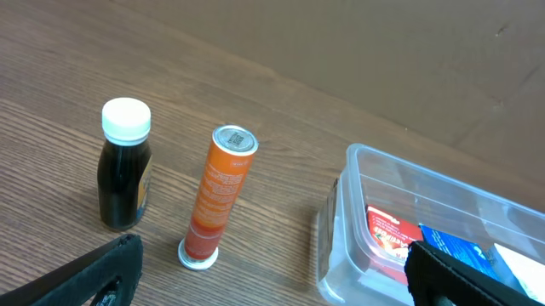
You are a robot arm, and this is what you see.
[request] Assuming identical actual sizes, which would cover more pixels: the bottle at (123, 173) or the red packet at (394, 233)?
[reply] the bottle
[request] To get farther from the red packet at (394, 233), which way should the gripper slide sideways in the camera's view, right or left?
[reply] left
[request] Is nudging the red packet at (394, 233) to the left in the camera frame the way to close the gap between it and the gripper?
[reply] yes
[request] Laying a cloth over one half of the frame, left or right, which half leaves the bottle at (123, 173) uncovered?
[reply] right
